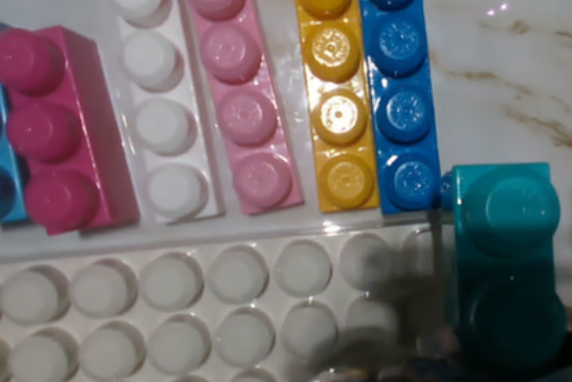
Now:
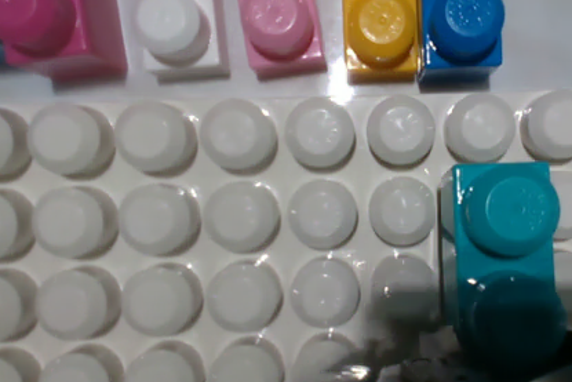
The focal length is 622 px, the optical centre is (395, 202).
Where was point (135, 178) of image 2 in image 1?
[156, 313]
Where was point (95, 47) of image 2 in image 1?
[116, 213]
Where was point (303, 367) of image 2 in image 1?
out of view
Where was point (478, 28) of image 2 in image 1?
[421, 189]
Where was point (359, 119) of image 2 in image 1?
[333, 251]
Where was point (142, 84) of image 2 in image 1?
[154, 225]
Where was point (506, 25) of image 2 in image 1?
[449, 156]
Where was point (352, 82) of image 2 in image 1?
[325, 212]
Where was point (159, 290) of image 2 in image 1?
out of view
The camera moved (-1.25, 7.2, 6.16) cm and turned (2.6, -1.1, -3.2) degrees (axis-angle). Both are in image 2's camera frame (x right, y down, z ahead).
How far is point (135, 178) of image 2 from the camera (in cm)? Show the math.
Match in image 1: (156, 313)
Lens distortion: small
Corrected for the turn = (156, 313) rotated by (-2.6, 1.1, 3.2) degrees = (161, 328)
Shift in y = 328 - 178 = 150 px
Pixels from centre = 328 - 202 = 126 px
Depth = (focal length · move down - pixels from centre · move ahead) / shift = (622 · 7.2 - 126 · 6.16) / 150 = (4478.4 - 776.16) / 150 = 3702.24 / 150 = 24.7 cm
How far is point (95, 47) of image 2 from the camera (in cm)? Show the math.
Match in image 1: (116, 213)
Lens distortion: small
Corrected for the turn = (116, 213) rotated by (-2.6, 1.1, 3.2) degrees = (129, 226)
Shift in y = 226 - 47 = 179 px
Pixels from centre = 226 - 202 = 24 px
Depth = (focal length · move down - pixels from centre · move ahead) / shift = (622 · 7.2 - 24 · 6.16) / 179 = (4478.4 - 147.84) / 179 = 4330.56 / 179 = 24.2 cm
